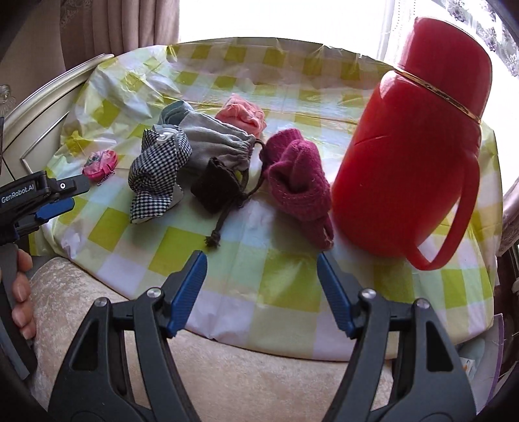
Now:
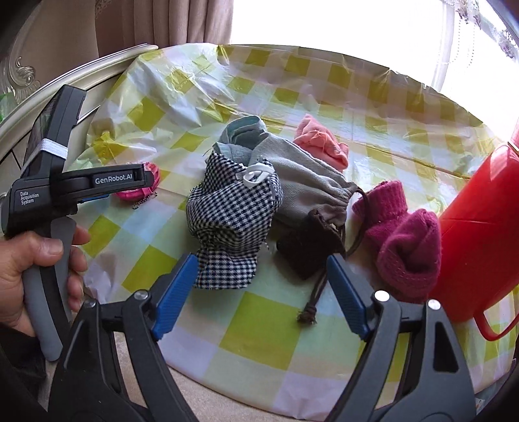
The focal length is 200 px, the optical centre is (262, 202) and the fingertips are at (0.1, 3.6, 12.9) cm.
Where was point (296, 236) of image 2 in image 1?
[201, 180]
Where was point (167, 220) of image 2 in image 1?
[121, 188]
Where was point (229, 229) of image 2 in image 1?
[148, 174]
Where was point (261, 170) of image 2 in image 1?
[169, 132]
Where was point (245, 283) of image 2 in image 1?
[161, 212]
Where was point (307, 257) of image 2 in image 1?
[210, 193]
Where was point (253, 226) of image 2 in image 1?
[163, 170]
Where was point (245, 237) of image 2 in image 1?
[158, 178]
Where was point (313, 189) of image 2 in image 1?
[218, 144]
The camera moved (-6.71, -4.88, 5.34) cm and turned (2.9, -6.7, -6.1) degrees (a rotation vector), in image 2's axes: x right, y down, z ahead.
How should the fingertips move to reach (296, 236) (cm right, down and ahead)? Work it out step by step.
In image 1: (201, 180)
Lens distortion: small
Corrected for the turn = (201, 180) rotated by (-2.9, 6.7, 6.1) degrees = (228, 186)
Disparity in x = 228 - 296 = -68 px
Pixels from centre = 228 - 262 = -34 px
Depth = (focal length * move right - pixels from centre * move ahead) / disparity = (200 * (-6.71) - (-34) * 5.34) / (-68) = (-1342 - (-181.56)) / (-68) = -1160.44 / (-68) = 17.1 cm
Right of the camera = (x - centre x) * depth / focal length = (296 - 262) * 17.1 / 200 = 2.9 cm
Down from the camera = (y - centre y) * depth / focal length = (236 - 202) * 17.1 / 200 = 2.9 cm
From the fingertips = (right, down, depth) - fingertips = (2.9, 2.9, 17.1) - (0.1, 3.6, 12.9) = (2.8, -0.7, 4.2) cm
Between the fingers? no
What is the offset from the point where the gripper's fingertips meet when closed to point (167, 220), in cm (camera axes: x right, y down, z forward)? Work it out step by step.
In image 1: (121, 188)
Lens distortion: too large to triangulate
Estimated depth ~ 20.8 cm
Right of the camera ~ -10.8 cm
Down from the camera ~ 2.1 cm
From the fingertips = (right, down, depth) - fingertips = (-10.8, 2.1, 20.8) - (0.1, 3.6, 12.9) = (-10.9, -1.5, 7.9) cm
Between the fingers? no
